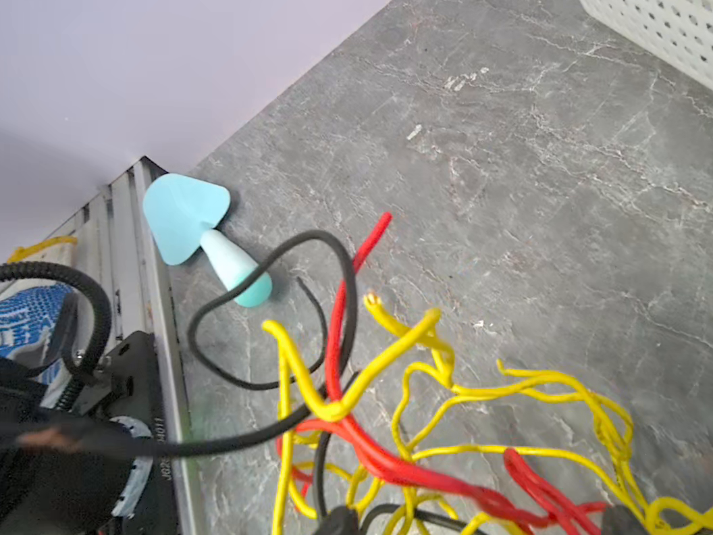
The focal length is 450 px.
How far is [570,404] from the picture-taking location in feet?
0.645

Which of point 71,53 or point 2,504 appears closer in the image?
point 2,504

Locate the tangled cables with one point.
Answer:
[439, 479]

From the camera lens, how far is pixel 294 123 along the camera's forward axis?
1.445ft

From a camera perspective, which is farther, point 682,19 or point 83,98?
point 83,98

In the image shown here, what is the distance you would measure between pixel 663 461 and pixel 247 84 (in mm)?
486

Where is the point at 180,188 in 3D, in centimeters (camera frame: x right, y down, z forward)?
(-14.4, -6.4, 45.3)

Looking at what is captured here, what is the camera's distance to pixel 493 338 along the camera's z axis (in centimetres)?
23.5

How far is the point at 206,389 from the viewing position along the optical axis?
1.139 feet

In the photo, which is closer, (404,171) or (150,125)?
(404,171)

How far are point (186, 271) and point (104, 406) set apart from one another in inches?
4.19

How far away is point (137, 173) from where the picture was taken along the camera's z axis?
550mm

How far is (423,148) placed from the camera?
1.081ft

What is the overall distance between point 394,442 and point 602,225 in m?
0.157

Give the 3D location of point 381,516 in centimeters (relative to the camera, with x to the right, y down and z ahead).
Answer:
(1.4, 11.7, 23.1)

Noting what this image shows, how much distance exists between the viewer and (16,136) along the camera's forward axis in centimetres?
51.1

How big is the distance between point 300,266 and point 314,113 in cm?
15.0

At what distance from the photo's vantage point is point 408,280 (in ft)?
0.939
